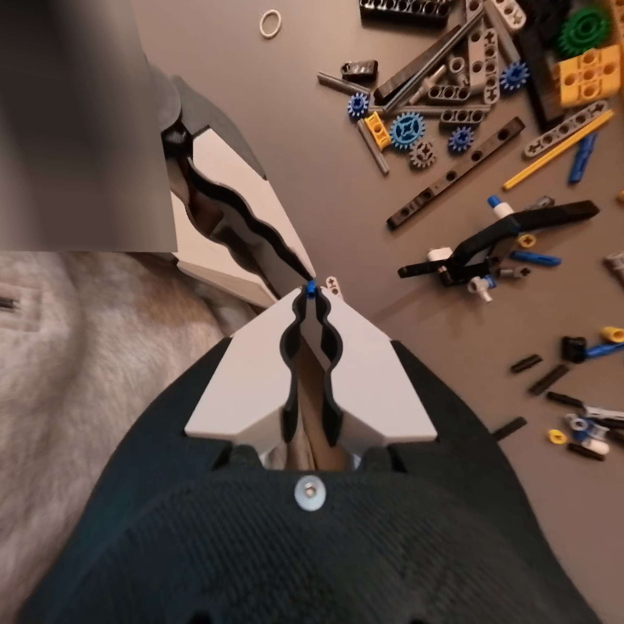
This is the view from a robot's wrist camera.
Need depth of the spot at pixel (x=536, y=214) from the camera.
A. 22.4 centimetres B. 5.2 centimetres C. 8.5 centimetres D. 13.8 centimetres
D. 13.8 centimetres
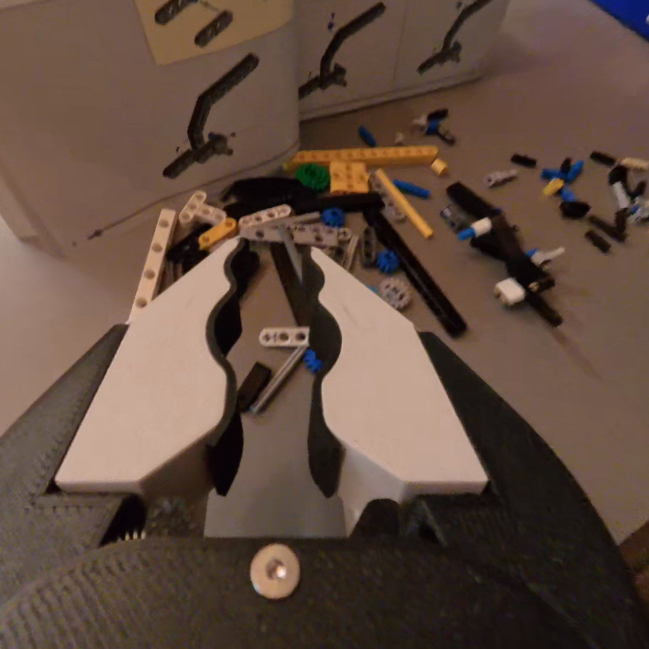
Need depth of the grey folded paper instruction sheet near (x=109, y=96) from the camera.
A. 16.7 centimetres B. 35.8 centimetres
A. 16.7 centimetres
